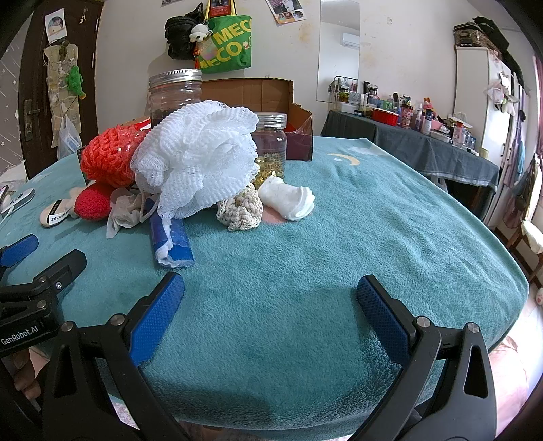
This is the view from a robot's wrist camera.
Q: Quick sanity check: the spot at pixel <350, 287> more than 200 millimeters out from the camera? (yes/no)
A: no
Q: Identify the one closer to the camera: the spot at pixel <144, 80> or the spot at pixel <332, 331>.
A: spot at pixel <332, 331>
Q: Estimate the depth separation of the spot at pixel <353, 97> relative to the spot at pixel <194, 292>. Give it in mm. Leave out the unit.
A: 1062
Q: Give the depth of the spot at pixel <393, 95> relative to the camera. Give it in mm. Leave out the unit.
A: 1099
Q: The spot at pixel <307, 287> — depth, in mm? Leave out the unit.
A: 110
